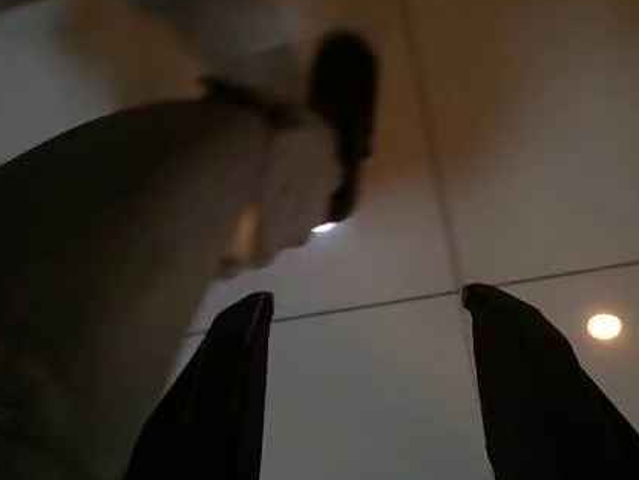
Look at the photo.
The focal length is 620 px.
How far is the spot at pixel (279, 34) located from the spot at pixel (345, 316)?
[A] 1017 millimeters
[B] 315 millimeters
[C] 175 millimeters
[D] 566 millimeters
[B] 315 millimeters
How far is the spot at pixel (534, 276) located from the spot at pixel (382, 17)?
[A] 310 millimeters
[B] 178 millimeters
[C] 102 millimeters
[A] 310 millimeters
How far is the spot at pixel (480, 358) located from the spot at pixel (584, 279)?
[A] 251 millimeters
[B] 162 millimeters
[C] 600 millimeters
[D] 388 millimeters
[C] 600 millimeters
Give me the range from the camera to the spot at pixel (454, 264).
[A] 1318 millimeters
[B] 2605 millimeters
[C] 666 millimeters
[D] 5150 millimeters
[C] 666 millimeters
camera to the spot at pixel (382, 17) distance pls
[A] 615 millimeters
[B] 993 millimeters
[A] 615 millimeters
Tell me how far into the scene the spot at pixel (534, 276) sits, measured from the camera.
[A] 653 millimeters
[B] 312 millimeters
[A] 653 millimeters
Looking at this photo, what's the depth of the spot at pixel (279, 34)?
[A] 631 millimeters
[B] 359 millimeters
[A] 631 millimeters
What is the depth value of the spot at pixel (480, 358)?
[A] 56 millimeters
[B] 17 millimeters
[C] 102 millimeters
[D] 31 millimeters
[C] 102 millimeters
